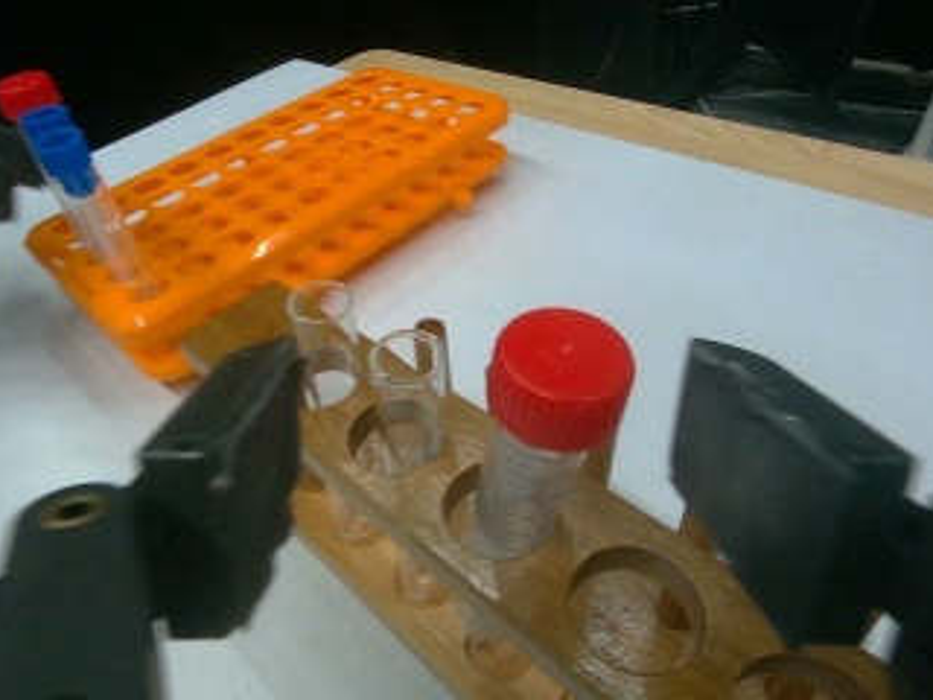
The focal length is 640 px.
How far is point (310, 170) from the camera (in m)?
0.334
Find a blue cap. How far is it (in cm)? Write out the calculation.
Pixel: (62, 153)
Endpoints: (53, 131), (84, 194)
Size in the image = √((84 − 53)² + (194 − 131)²) = 70 px
Real size ≈ 2.3 cm
Distance from the camera = focal length × real size / size in the image = 640 × 2.3 / 70 = 21.0 cm
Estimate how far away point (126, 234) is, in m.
0.242
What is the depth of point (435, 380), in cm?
12.6
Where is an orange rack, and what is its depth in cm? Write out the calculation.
Pixel: (278, 205)
Endpoints: (85, 312), (505, 110)
Size in the image = √((505 − 85)² + (312 − 110)²) = 466 px
Real size ≈ 23.6 cm
Distance from the camera = focal length × real size / size in the image = 640 × 23.6 / 466 = 32.4 cm
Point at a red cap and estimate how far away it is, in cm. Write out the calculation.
Pixel: (561, 371)
Endpoints: (494, 358), (626, 402)
Size in the image = √((626 − 494)² + (402 − 358)²) = 139 px
Real size ≈ 1.9 cm
Distance from the camera = focal length × real size / size in the image = 640 × 1.9 / 139 = 8.7 cm
